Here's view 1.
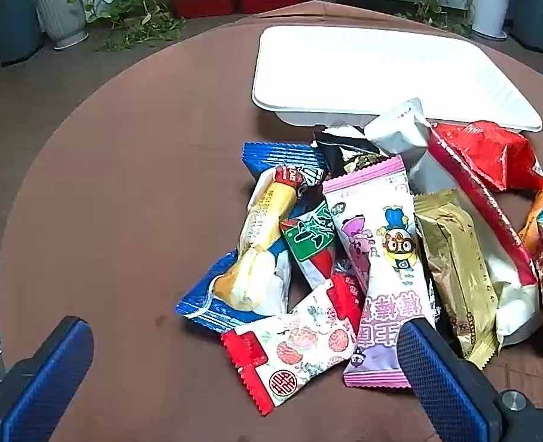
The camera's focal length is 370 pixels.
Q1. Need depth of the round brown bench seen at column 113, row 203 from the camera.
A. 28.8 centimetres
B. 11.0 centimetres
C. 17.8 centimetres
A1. A.

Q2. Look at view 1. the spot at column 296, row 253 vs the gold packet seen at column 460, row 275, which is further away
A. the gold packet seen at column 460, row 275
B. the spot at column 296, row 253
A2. B.

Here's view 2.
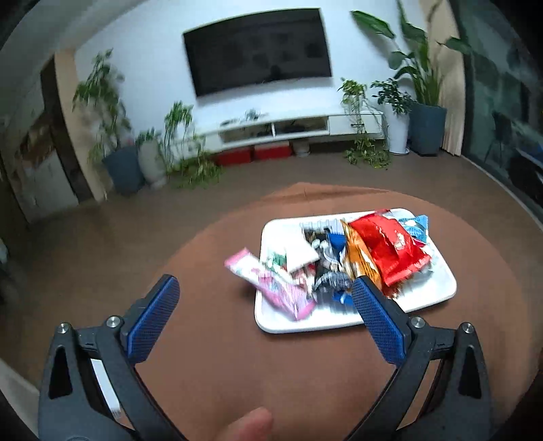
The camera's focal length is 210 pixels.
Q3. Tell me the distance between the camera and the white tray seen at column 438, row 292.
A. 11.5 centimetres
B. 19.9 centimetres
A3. B.

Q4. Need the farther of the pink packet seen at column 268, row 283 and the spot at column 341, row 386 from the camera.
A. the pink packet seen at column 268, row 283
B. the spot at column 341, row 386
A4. A.

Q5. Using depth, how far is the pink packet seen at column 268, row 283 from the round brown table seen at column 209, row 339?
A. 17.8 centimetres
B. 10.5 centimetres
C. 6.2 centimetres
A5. B.

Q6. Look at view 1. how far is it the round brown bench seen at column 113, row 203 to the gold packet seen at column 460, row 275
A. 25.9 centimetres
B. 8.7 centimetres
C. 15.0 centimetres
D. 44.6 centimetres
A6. A.

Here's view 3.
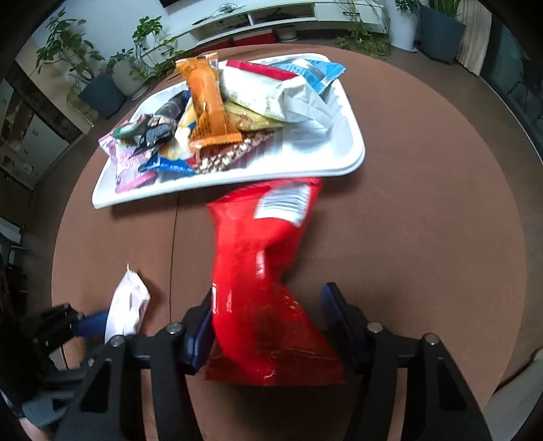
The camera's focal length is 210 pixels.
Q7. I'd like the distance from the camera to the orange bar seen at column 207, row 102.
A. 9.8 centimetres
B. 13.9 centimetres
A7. B.

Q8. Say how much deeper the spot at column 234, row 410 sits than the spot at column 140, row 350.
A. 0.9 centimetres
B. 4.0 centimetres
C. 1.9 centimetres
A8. B.

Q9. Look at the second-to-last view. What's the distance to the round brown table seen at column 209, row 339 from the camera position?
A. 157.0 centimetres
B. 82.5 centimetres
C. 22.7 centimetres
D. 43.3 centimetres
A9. C.

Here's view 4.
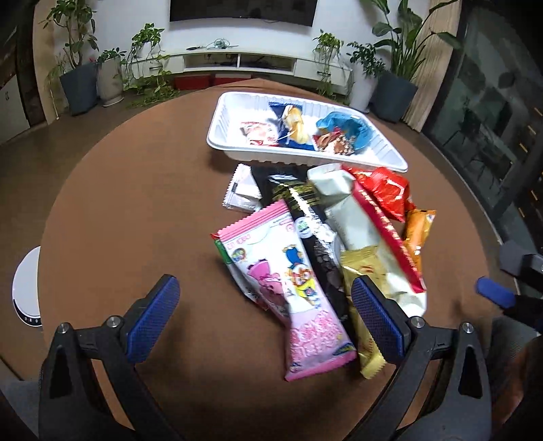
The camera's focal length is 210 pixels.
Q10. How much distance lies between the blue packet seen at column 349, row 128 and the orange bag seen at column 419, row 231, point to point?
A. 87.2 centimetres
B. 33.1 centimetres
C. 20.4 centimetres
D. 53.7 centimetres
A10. C.

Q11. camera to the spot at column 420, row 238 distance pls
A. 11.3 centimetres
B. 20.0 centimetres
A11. B.

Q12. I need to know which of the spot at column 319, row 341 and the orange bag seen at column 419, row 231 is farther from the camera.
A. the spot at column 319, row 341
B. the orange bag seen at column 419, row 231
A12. B.

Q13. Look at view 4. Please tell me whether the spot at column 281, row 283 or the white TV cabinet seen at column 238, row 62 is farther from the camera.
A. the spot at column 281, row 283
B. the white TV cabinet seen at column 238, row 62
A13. B.

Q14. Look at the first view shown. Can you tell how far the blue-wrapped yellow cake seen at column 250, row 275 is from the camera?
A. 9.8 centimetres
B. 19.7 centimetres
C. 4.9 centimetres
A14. B.

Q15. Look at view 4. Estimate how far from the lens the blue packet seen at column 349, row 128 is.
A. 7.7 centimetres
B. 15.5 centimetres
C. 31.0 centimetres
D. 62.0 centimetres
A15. C.

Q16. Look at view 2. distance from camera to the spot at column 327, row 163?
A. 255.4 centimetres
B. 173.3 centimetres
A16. B.

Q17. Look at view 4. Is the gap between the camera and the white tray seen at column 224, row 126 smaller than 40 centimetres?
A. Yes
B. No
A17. A.

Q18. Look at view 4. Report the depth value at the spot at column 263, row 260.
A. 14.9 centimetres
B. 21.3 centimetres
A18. A.

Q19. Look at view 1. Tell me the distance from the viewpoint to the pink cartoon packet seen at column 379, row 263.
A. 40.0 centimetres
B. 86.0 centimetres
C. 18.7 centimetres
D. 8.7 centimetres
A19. C.

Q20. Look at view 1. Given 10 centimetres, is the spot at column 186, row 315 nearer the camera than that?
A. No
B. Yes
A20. A.

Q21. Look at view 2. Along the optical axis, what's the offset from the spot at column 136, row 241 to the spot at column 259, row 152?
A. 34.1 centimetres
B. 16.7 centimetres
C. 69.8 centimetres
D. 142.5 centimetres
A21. C.

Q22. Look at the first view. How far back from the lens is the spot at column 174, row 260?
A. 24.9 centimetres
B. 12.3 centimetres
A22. A.

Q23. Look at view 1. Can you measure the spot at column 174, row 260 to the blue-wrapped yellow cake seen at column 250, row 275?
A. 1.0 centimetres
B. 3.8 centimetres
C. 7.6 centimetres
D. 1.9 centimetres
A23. C.

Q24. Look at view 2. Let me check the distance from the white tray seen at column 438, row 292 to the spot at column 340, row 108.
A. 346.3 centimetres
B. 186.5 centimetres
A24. B.

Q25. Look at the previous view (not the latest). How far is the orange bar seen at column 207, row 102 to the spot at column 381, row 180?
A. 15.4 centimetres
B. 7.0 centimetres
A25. A.

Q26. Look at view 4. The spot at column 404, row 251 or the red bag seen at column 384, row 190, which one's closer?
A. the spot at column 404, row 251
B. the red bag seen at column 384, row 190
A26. A.

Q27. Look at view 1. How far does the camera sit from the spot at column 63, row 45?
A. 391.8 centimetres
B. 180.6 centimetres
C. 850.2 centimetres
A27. B.

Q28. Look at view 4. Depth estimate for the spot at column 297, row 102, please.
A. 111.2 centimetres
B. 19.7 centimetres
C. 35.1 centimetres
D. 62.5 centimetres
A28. C.

